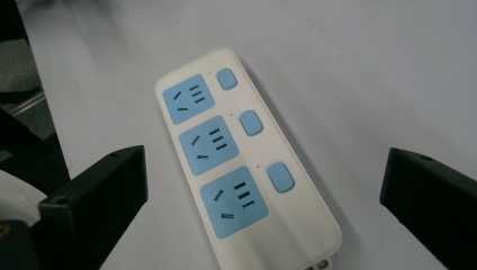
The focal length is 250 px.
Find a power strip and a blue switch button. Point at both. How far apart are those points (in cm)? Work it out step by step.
Power strip: at (272, 227), depth ≈ 14.0 cm
Blue switch button: at (280, 177), depth ≈ 14.9 cm
Difference in the image plane ≈ 2.8 cm
Depth difference = 14.9 − 14.0 = 0.9 cm
Total distance = √(difference in the image plane² + depth difference²) = √(2.8² + 0.9²) = 2.9 cm
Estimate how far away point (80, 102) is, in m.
0.245
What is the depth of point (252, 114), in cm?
16.8
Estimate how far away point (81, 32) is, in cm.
28.8
